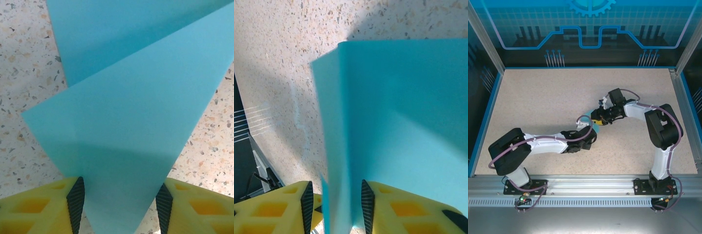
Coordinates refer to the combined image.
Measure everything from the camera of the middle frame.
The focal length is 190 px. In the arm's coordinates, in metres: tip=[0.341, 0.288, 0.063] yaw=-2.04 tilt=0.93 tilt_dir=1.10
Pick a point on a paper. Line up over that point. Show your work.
Paper: at (412, 122)
Spot straight below the gripper: (405, 150)
Error right in the picture ≈ 0.002 m
Error up in the picture ≈ 0.021 m
Picture right, in the arm's axes = (cos(yaw), sin(yaw)) = (cos(-2.04), sin(-2.04)) = (-0.452, -0.892)
Picture up, in the arm's axes = (-sin(yaw), cos(yaw)) = (0.892, -0.452)
Move = error right × picture right + error up × picture up = 0.002 × (-0.452, -0.892) + 0.021 × (0.892, -0.452) = (0.018, -0.011) m
Target = tip + move = (0.341, 0.288) + (0.018, -0.011) = (0.359, 0.277) m
Length of the move = √(0.018² + (-0.011)²) = 0.021 m
Already lined up (within 0.02 m)? 0.021 ≥ 0.02, so no
